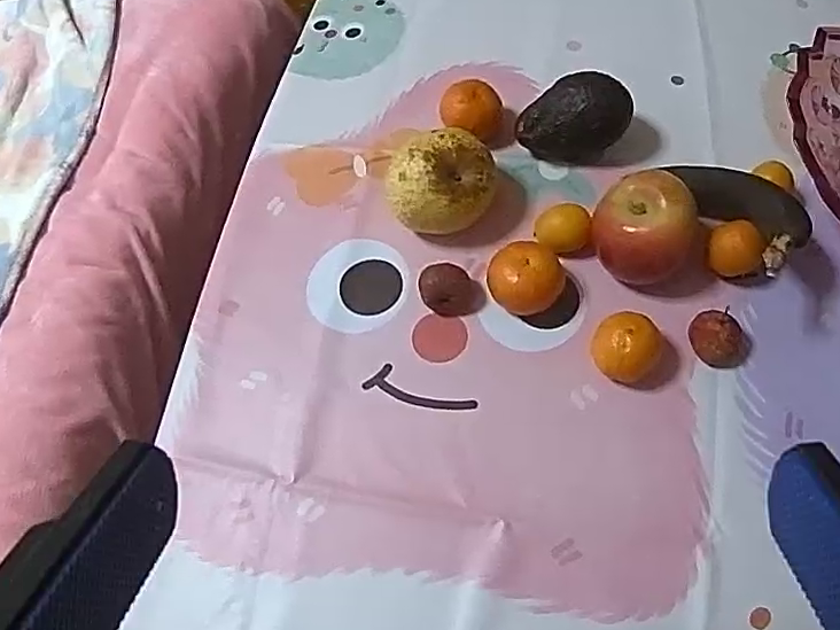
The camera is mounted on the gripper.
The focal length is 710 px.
Starting above the avocado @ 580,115, does the gripper need to move left in the image to reach the brown wrinkled fruit @ 445,286?
[A] no [B] yes
Answer: B
Mirror the photo across its vertical centre line. From the brown wrinkled fruit @ 445,286, which way is the avocado now, left or right?
[A] right [B] left
Answer: B
Working up from the photo's lower edge, would the larger orange @ 522,275 be met later than the avocado?
[A] yes [B] no
Answer: B
